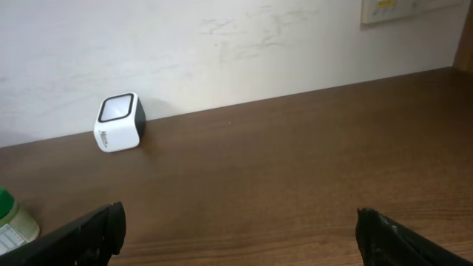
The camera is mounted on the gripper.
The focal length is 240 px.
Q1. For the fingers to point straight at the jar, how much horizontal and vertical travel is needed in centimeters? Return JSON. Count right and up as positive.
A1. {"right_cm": -28.2, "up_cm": -16.9}

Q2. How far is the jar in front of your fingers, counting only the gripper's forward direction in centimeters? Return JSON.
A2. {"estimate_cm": 15.8}

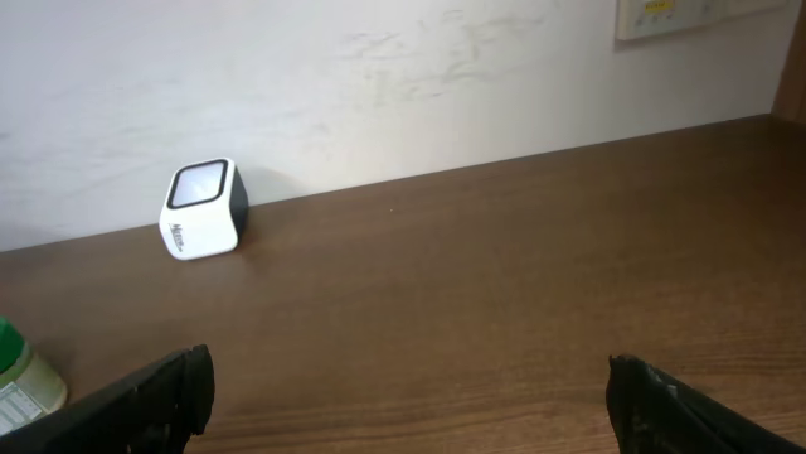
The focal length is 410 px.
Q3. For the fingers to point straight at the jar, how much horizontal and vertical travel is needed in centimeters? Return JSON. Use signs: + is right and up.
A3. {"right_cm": -28.2, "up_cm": -16.9}

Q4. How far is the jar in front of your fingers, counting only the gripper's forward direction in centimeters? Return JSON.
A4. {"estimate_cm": 15.8}

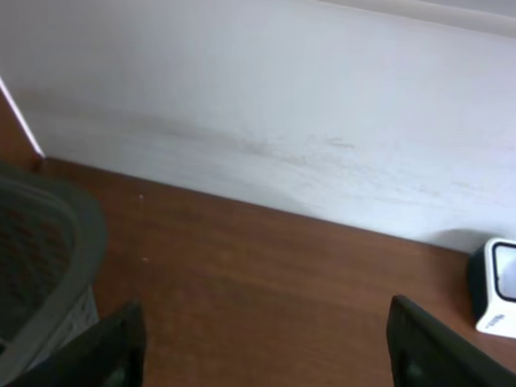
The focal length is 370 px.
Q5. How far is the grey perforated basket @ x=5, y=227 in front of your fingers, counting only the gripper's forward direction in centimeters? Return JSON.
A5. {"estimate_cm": 21.7}

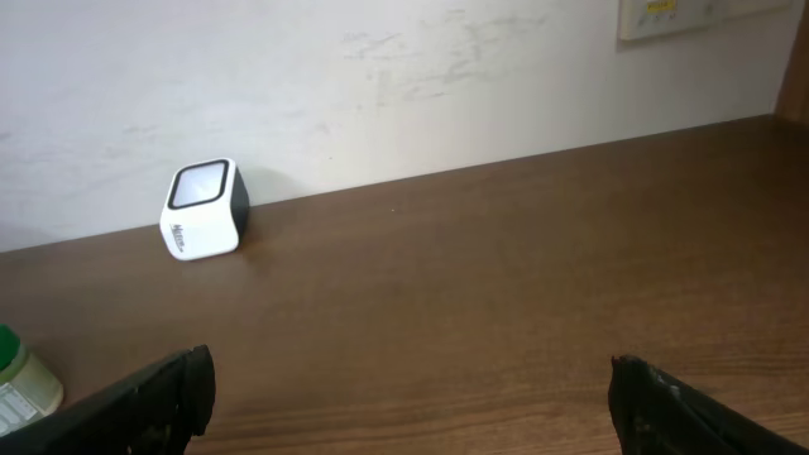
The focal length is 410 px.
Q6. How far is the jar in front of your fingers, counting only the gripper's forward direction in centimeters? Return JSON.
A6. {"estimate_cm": 15.5}

